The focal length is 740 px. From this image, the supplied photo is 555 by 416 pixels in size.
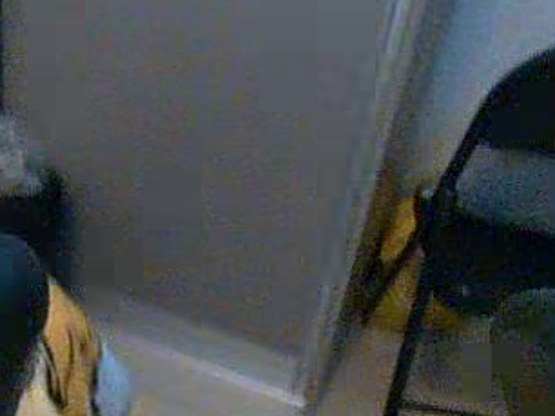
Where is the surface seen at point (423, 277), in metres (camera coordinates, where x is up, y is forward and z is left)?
(-0.089, 0.959, -0.184)

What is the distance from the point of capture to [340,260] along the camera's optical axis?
1048 mm

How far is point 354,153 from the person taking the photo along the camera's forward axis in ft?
3.238

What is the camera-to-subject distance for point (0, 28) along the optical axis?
107.7 centimetres

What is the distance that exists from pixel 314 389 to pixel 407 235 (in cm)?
28.4

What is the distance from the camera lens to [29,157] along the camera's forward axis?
1.056 m

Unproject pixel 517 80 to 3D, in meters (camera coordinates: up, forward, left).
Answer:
(0.134, 0.820, -0.253)

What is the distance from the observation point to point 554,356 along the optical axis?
91 mm

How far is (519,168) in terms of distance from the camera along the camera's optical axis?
0.926 metres

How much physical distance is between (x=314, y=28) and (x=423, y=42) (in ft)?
0.462

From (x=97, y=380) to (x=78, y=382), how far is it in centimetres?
4.3

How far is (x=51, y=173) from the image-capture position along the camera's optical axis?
1.099 m

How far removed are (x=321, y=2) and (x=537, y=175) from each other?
0.337 metres

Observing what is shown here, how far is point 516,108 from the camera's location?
0.825 meters

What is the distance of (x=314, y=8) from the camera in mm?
932

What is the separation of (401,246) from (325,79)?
350mm

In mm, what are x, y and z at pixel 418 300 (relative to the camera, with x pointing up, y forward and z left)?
(-121, 970, -180)
